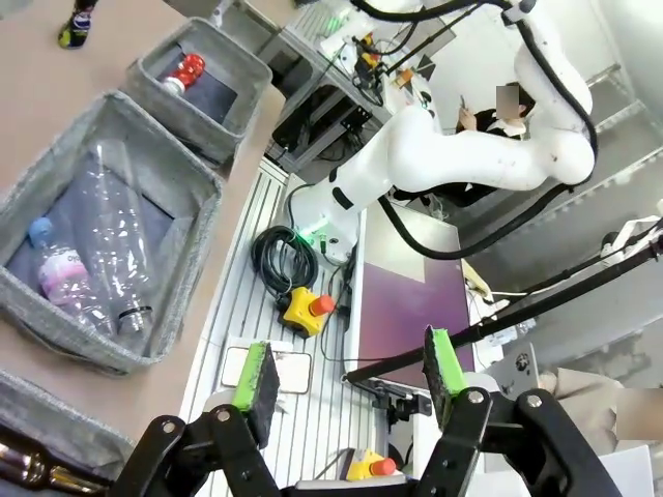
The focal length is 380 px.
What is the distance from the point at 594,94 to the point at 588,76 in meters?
0.205

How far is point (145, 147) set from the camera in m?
0.456

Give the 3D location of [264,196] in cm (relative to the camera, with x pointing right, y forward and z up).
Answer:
(-16.4, 88.8, 14.0)

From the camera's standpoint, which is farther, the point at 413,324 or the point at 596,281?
the point at 413,324

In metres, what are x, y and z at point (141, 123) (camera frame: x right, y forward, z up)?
(-0.251, 0.428, 0.171)

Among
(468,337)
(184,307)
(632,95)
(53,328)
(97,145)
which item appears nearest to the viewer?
(53,328)

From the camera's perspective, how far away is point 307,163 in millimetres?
2119

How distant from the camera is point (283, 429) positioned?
2.099ft

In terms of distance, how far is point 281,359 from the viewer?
2.015 feet

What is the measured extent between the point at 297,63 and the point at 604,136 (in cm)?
251.0

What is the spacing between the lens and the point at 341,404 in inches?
30.17

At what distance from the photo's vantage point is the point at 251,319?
0.709m

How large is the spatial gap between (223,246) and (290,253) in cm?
29.2

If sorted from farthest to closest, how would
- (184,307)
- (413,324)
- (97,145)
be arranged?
(413,324), (97,145), (184,307)

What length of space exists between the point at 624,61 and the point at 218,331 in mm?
3772

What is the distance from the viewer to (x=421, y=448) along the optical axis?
2.403 feet

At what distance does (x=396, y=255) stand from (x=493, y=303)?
0.517m

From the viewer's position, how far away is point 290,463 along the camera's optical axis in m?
0.611

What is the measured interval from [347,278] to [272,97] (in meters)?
0.489

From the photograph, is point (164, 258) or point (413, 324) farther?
point (413, 324)

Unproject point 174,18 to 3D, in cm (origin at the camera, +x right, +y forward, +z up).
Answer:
(-36.9, 69.9, 55.1)

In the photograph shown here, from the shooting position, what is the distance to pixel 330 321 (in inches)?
33.73

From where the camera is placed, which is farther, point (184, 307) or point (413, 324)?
point (413, 324)
